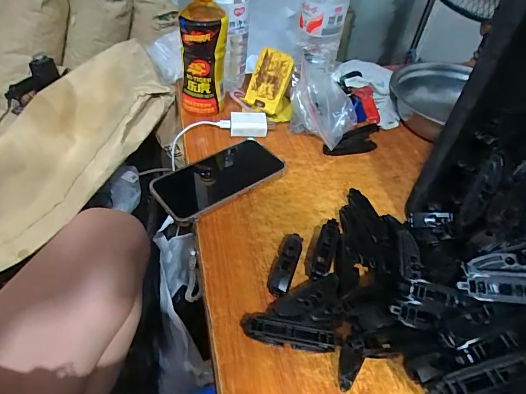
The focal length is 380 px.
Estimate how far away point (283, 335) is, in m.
0.321
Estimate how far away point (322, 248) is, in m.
0.387
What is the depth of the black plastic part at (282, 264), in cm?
38.9
